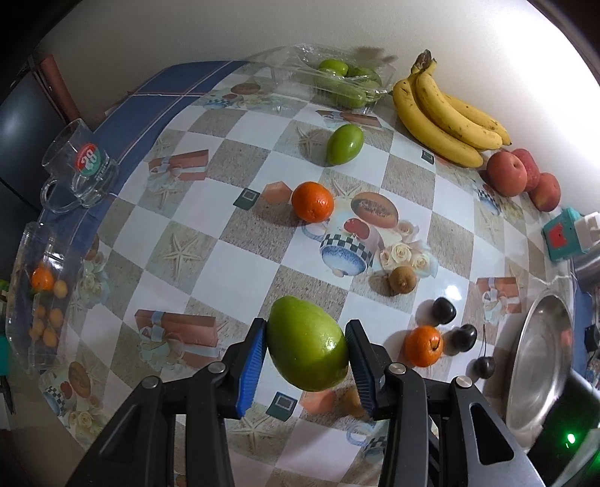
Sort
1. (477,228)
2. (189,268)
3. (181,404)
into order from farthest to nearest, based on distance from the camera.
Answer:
(477,228), (189,268), (181,404)

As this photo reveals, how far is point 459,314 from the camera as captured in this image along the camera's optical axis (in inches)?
7.92

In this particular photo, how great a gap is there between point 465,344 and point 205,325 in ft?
0.820

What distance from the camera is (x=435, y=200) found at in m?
0.237

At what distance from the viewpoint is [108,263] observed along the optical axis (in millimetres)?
200

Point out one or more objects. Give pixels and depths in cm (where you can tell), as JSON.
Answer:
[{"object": "large green fruit", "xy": [306, 343], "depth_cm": 9.5}, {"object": "clear tub", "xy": [41, 296]}, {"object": "open plastic clamshell", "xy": [334, 81], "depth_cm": 24.0}, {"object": "loose green fruit", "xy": [344, 144], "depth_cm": 21.9}, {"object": "glass mug", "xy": [81, 167]}, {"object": "bench", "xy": [240, 270], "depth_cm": 20.7}]

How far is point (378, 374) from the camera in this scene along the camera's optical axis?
0.233 feet

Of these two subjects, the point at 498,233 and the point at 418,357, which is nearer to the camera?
the point at 418,357

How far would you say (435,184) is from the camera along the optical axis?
0.802 ft

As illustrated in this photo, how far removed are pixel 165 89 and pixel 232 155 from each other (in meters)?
0.312

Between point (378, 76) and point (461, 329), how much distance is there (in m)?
0.376

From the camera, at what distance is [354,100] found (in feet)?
0.857

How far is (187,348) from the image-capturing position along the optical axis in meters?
0.181

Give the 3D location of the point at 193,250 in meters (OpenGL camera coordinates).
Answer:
(-0.109, 0.013, -0.210)

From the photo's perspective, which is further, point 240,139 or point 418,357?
point 240,139

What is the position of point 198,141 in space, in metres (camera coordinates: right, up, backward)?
(-0.138, 0.161, -0.250)

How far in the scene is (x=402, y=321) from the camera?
19.8 centimetres

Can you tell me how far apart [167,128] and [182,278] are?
9.43 inches
